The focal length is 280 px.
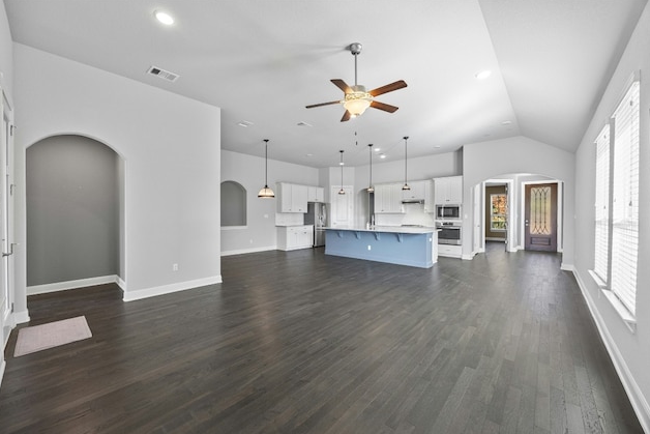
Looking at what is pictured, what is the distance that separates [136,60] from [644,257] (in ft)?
17.3

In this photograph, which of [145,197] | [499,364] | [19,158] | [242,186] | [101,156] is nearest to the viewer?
[499,364]

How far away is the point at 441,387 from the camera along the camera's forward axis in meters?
2.09

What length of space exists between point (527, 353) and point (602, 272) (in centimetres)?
169

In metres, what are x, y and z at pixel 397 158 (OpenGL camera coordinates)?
(2.53, 2.01, -9.63)

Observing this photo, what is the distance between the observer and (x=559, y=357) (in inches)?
99.7

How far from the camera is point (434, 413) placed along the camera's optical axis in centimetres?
182

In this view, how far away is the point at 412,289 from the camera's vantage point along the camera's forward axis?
467 cm

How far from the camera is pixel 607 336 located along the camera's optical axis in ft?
9.10

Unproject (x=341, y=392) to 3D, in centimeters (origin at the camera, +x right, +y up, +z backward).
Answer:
(12, -128, -203)

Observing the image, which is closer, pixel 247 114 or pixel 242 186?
pixel 247 114

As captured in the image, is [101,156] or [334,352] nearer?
[334,352]

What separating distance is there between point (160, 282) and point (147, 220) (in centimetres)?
99

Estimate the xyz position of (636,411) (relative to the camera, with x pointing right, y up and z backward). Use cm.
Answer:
(206, -129, -185)

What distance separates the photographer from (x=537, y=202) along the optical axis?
9501 mm

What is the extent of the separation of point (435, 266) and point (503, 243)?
21.9ft

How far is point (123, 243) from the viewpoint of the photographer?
4256mm

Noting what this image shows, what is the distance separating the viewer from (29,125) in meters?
3.25

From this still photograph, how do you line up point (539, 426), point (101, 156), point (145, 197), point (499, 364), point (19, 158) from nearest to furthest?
point (539, 426) → point (499, 364) → point (19, 158) → point (145, 197) → point (101, 156)

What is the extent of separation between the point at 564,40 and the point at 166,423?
14.7ft

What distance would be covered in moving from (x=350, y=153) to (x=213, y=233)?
17.1 ft

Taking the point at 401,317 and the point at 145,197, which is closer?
the point at 401,317

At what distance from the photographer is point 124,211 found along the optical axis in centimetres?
401
